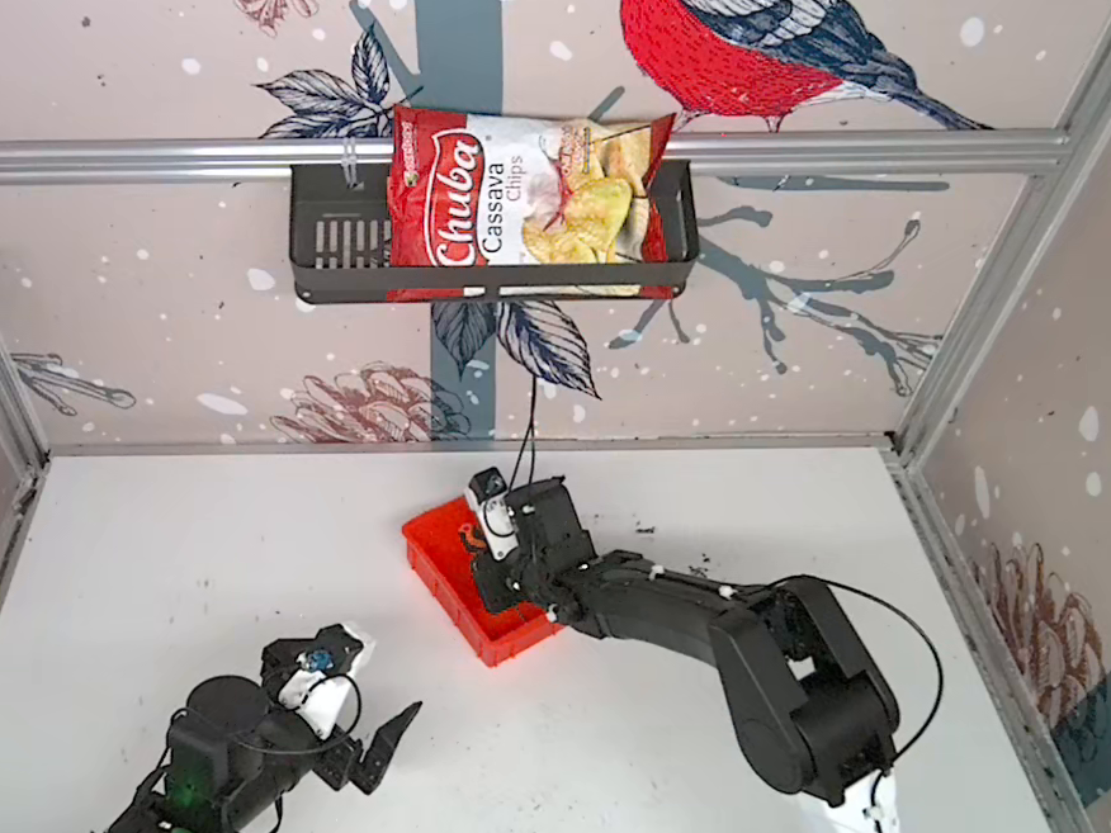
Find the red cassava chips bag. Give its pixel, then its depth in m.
(468, 188), 0.891 m
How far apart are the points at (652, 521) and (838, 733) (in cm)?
56.0
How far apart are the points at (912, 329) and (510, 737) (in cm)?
72.0
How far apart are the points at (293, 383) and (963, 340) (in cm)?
83.1
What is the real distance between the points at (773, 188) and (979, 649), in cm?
57.3
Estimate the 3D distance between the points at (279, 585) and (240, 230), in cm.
40.5
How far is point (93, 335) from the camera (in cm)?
113.3
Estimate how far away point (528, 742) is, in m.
0.957
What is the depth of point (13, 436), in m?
1.217
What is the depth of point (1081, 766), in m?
0.987
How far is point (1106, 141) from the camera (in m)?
0.917
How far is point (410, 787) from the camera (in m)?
0.918
